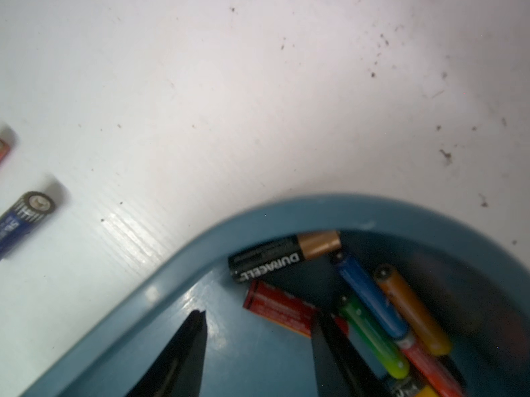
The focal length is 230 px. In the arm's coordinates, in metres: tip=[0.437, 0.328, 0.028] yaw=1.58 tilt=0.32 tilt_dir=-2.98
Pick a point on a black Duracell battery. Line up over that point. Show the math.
Black Duracell battery: at (282, 259)
Spot straight below the gripper: (254, 311)
Offset right in the image ~ 0.012 m
Offset up in the image ~ 0.025 m
Image right, in the arm's axes = (cos(yaw), sin(yaw)) = (cos(1.58), sin(1.58)) = (-0.009, 1.000)
Image up, in the arm's axes = (-sin(yaw), cos(yaw)) = (-1.000, -0.009)
Move = offset right * image right + offset up * image up = 0.012 * (-0.009, 1.000) + 0.025 * (-1.000, -0.009) = (-0.025, 0.012) m
Target = tip + move = (0.437, 0.328) + (-0.025, 0.012) = (0.412, 0.340) m
Distance to move = sqrt((-0.025)**2 + 0.012**2) = 0.028 m
Lined up before moving (within 0.02 m)? 0.028 >= 0.02, so no
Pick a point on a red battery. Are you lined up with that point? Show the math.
Red battery: at (278, 307)
Spot straight below the gripper: (254, 311)
Offset right in the image ~ 0.011 m
Offset up in the image ~ 0.002 m
Image right, in the arm's axes = (cos(yaw), sin(yaw)) = (cos(1.58), sin(1.58)) = (-0.009, 1.000)
Image up, in the arm's axes = (-sin(yaw), cos(yaw)) = (-1.000, -0.009)
Move = offset right * image right + offset up * image up = 0.011 * (-0.009, 1.000) + 0.002 * (-1.000, -0.009) = (-0.002, 0.011) m
Target = tip + move = (0.437, 0.328) + (-0.002, 0.011) = (0.435, 0.339) m
Distance to move = sqrt((-0.002)**2 + 0.011**2) = 0.011 m
Lined up (within 0.02 m)? 0.011 < 0.02, so yes
